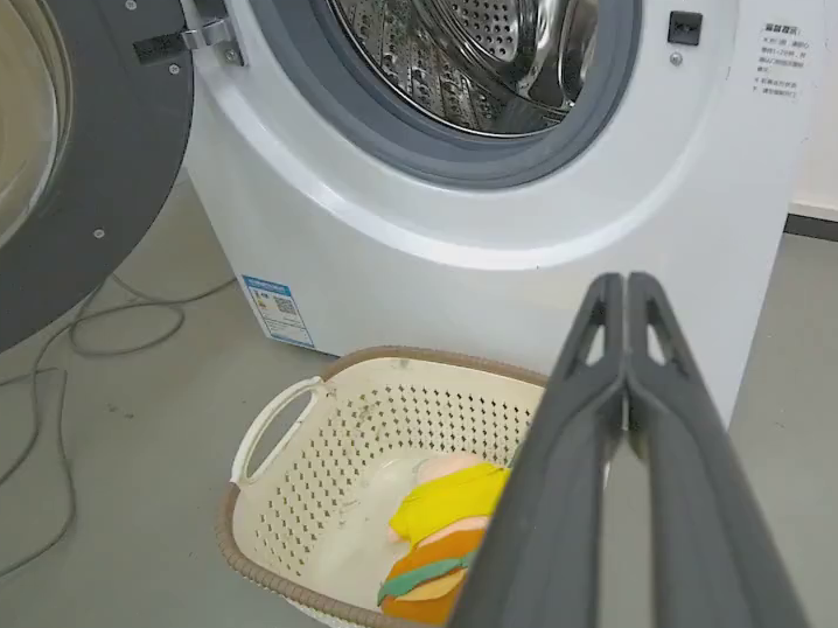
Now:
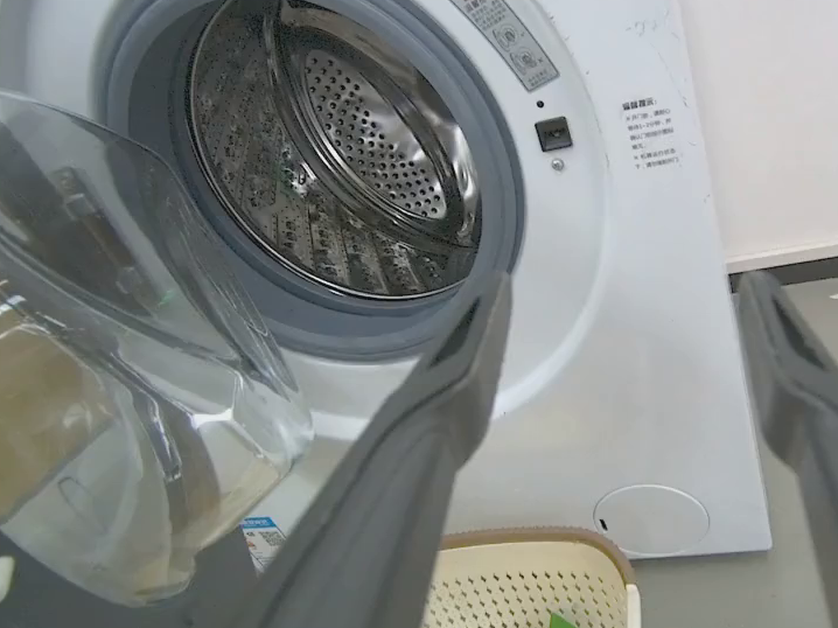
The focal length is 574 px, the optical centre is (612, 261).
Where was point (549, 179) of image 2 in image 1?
[661, 70]
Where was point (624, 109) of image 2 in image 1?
[766, 29]
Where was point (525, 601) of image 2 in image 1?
[500, 427]
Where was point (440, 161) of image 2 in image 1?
[526, 3]
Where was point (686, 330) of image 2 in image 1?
[731, 252]
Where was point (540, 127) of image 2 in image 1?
[675, 17]
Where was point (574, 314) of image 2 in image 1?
[633, 202]
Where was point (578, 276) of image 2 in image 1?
[651, 169]
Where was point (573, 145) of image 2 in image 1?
[698, 46]
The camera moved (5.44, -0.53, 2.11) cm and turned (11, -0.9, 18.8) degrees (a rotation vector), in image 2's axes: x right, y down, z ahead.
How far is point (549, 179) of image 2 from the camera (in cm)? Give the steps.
In image 1: (661, 70)
Lens distortion: small
With the camera's turn undone = (661, 70) rotated by (-11, 0.9, -18.8) degrees = (624, 178)
Shift in x = 624 − 549 = 75 px
Pixels from centre = 624 − 612 = 12 px
Depth = (focal length × move right − pixels from centre × move ahead) ÷ shift = (574 × 5.44 − 12 × 2.11) ÷ 75 = (3122.56 − 25.32) ÷ 75 = 3097.24 ÷ 75 = 41.3 cm
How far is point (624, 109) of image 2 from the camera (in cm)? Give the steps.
In image 1: (766, 29)
Lens distortion: small
With the camera's turn undone = (766, 29) rotated by (-11, 0.9, -18.8) degrees = (705, 111)
Shift in x = 705 − 624 = 81 px
Pixels from centre = 705 − 612 = 93 px
Depth = (focal length × move right − pixels from centre × move ahead) ÷ shift = (574 × 5.44 − 93 × 2.11) ÷ 81 = (3122.56 − 196.23) ÷ 81 = 2926.33 ÷ 81 = 36.1 cm
